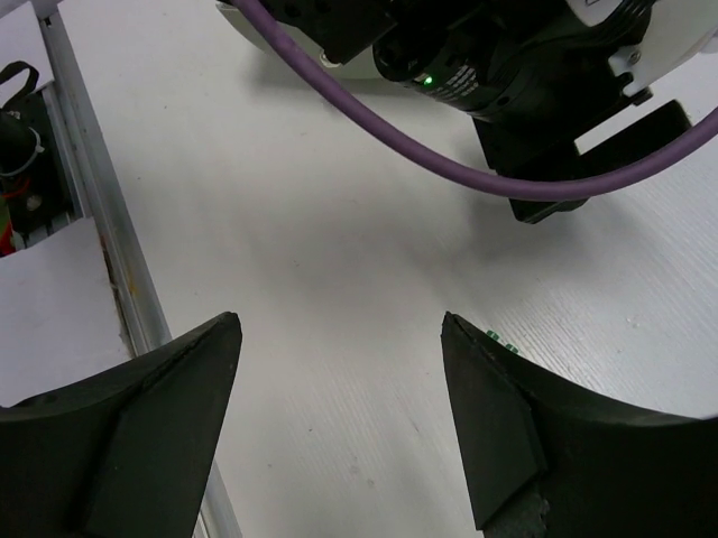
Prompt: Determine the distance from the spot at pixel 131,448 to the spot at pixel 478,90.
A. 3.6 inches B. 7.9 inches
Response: B

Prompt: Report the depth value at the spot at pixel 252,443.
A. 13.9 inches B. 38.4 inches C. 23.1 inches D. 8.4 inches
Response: A

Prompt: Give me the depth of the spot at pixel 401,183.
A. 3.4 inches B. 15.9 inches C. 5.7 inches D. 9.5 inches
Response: B

